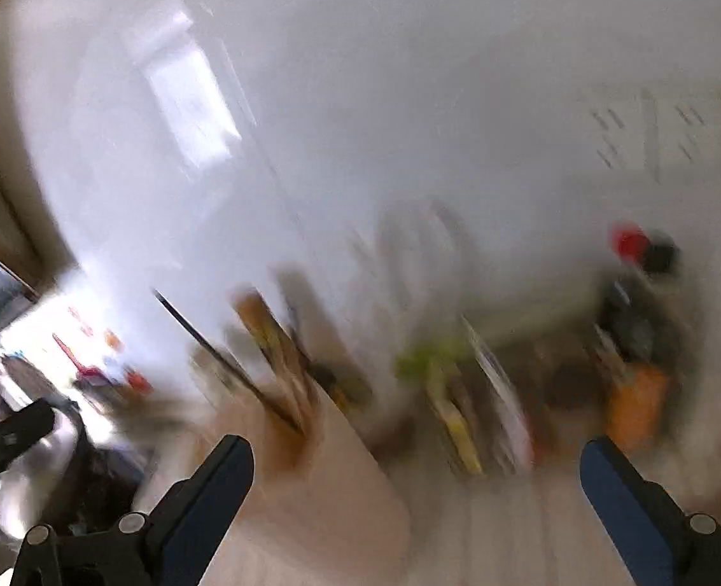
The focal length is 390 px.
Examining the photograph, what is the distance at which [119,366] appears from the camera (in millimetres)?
602

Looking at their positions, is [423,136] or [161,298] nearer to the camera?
[423,136]

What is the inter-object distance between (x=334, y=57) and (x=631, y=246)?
29.1 centimetres

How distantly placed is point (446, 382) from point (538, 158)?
215 millimetres

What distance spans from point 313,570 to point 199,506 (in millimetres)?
280

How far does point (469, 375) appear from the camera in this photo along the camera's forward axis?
384 mm

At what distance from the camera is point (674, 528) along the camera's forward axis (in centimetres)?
4.9

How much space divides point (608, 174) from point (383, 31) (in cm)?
22.8

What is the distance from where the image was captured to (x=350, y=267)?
405 mm

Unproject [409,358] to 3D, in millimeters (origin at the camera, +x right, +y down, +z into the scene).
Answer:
(49, 66, 389)

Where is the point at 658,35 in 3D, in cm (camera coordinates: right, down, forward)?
(23.2, -22.6, 20.1)

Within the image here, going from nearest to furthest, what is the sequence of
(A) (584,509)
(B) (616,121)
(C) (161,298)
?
(B) (616,121)
(A) (584,509)
(C) (161,298)

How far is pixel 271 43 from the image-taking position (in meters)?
0.280

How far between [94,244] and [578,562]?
67.1cm

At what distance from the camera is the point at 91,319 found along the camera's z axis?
1.759 feet

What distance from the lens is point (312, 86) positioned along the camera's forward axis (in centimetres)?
30.0

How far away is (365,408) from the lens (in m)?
0.497

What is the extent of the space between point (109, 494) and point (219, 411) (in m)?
0.433

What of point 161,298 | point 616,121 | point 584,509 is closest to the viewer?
point 616,121

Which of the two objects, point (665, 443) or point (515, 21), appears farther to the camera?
point (665, 443)

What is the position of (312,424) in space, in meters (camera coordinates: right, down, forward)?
(-0.038, 0.097, 0.282)

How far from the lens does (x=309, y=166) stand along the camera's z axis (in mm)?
346
